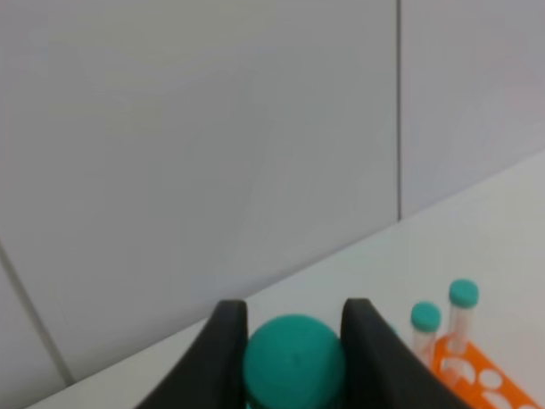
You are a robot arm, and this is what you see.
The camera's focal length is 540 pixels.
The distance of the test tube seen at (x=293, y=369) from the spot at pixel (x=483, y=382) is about 363 mm.
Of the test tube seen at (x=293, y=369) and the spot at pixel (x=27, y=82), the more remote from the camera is the spot at pixel (x=27, y=82).
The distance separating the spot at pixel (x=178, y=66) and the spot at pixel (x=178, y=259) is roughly 186 mm.
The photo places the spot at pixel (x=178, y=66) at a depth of 422 mm.
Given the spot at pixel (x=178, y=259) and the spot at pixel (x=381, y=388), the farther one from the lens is the spot at pixel (x=178, y=259).
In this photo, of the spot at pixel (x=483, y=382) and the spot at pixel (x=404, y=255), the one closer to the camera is the spot at pixel (x=483, y=382).
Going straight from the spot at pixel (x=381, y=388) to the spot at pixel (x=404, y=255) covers 506 mm.
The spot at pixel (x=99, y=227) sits 454 mm from the camera.
